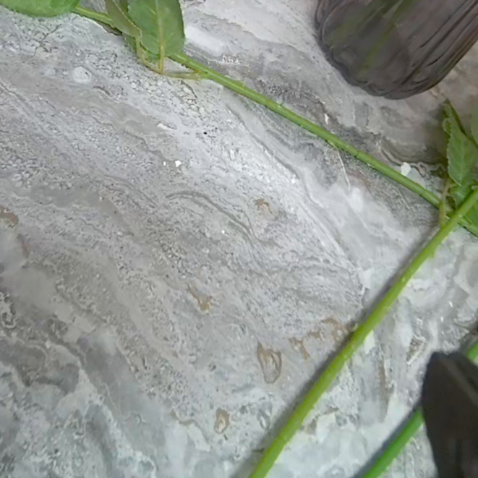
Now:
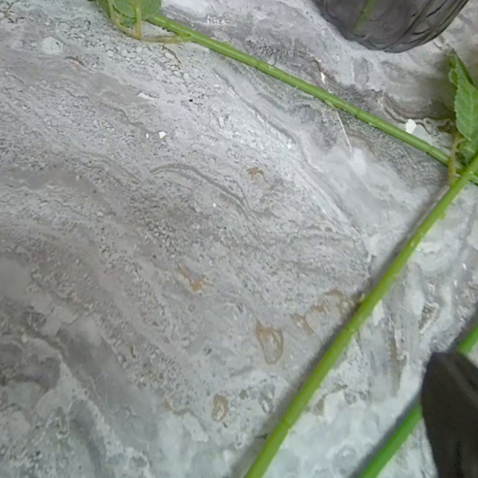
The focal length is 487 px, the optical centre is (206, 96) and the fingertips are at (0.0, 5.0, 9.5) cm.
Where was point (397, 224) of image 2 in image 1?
[390, 260]
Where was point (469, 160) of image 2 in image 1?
[459, 204]
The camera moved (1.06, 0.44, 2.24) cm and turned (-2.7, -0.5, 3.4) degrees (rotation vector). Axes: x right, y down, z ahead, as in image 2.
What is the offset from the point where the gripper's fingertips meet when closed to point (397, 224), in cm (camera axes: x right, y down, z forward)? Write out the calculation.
Same point in image 1: (390, 260)
Lens distortion: small
With the camera's turn undone = (390, 260) rotated by (2.7, 0.5, -3.4) degrees = (401, 224)
Parallax in x = 401 - 397 = 4 px, too small to triangulate
Depth ~ 26.2 cm
Right of the camera ~ 10.3 cm
Down from the camera ~ 6.4 cm
Offset = (right, down, depth) - fingertips = (10.3, 6.4, 26.2) - (0.0, 5.0, 9.5) = (10.3, 1.4, 16.7) cm
Between the fingers? no
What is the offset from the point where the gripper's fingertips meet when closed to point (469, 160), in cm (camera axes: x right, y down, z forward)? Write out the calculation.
Same point in image 1: (459, 204)
Lens distortion: small
With the camera's turn undone = (459, 204) rotated by (2.7, 0.5, -3.4) degrees = (467, 165)
Parallax in y = 165 - 160 = 5 px, too small to triangulate
Depth ~ 29.0 cm
Right of the camera ~ 15.7 cm
Down from the camera ~ 3.6 cm
Offset = (right, down, depth) - fingertips = (15.7, 3.6, 29.0) - (0.0, 5.0, 9.5) = (15.7, -1.4, 19.5) cm
Between the fingers? no
